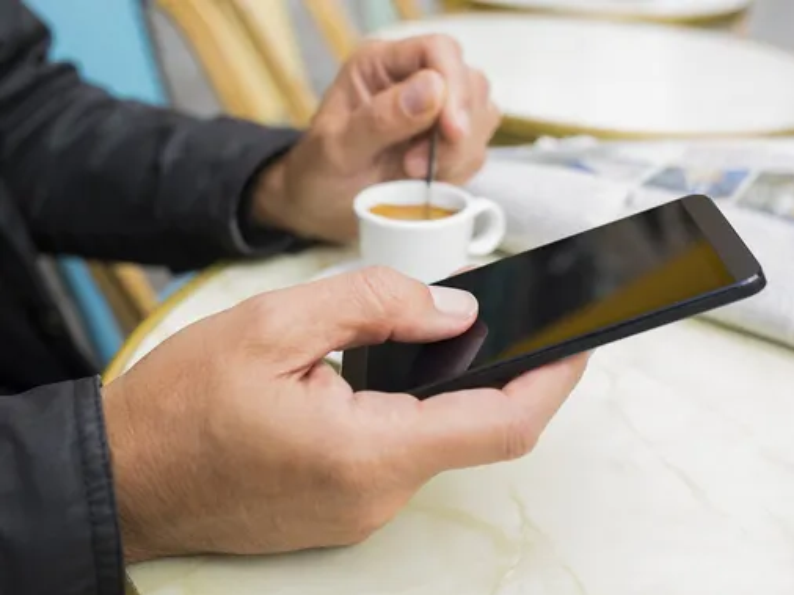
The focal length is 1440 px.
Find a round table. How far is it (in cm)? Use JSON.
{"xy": [642, 79], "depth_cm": 148.4}
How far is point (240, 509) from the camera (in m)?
0.73
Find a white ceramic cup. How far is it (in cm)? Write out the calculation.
Location: (427, 234)
Opposite edges: (360, 228), (506, 231)
Size in pixels = sqrt((506 - 360)**2 + (231 - 228)**2) = 146 px
True size ~ 9.4 cm
Depth = focal length * true size / size in pixels = 1440 * 9.4 / 146 = 92.7 cm
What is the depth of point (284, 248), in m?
1.02
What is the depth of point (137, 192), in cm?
106.6
